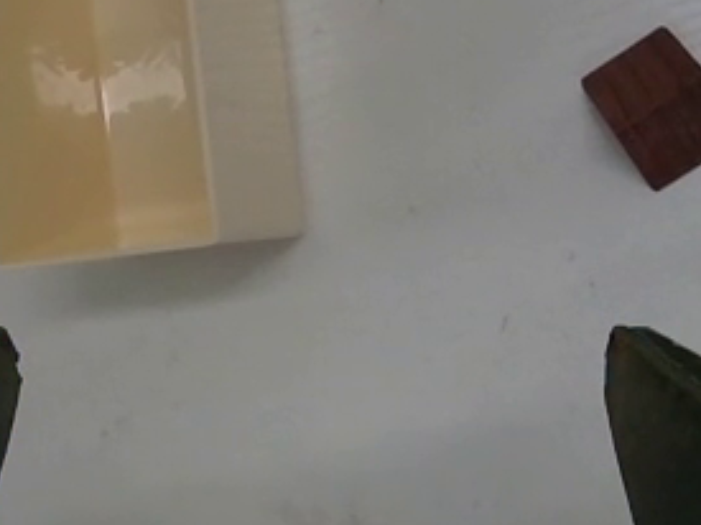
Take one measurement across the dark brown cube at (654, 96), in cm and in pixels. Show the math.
True size ≈ 4.0 cm
Edges: (624, 51), (699, 163)
Apparent size = sqrt((699 - 624)^2 + (163 - 51)^2) = 135 px
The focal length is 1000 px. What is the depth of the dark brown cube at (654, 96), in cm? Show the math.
Distance = focal length * true size / apparent size = 1000 * 4.0 / 135 = 29.6 cm
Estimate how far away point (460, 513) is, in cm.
31.8
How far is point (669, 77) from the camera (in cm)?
28.1
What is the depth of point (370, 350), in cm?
32.5
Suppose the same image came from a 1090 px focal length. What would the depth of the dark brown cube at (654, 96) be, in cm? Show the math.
Distance = focal length * true size / apparent size = 1090 * 4.0 / 135 = 32.3 cm
